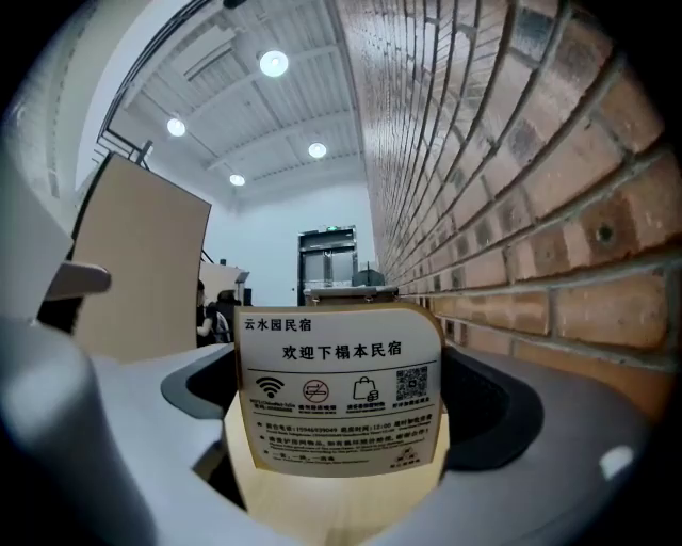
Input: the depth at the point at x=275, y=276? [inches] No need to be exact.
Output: 193 in
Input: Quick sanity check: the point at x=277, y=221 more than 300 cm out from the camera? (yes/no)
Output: Yes
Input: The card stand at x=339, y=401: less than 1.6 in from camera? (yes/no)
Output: No
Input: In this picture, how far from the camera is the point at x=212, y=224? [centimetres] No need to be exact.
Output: 447 cm
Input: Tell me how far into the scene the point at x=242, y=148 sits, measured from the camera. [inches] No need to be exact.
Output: 151 in
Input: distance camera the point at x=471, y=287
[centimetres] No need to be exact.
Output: 25 cm
